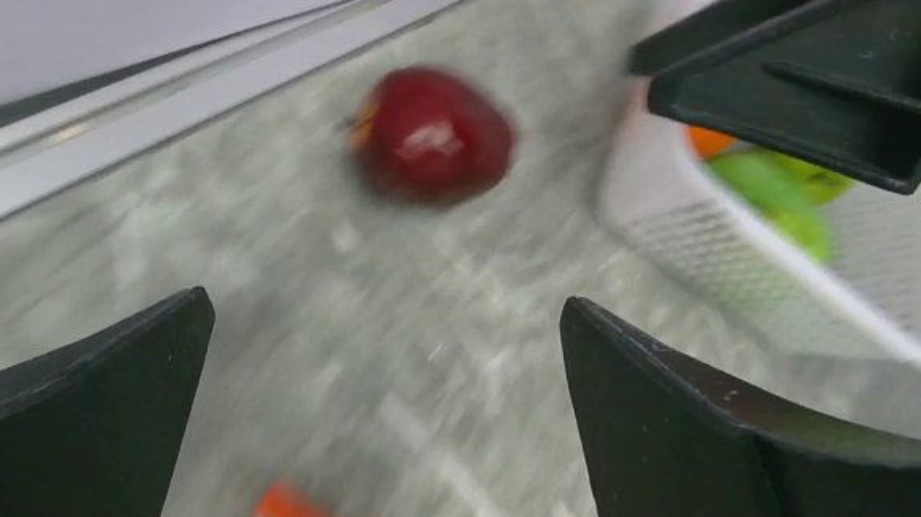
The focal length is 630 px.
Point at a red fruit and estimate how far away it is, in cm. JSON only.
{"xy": [433, 142], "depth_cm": 31.2}
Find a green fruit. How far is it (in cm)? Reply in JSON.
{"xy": [822, 185], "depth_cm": 46.5}
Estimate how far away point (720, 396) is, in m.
0.087
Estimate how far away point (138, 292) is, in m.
0.285
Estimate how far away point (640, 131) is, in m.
0.377
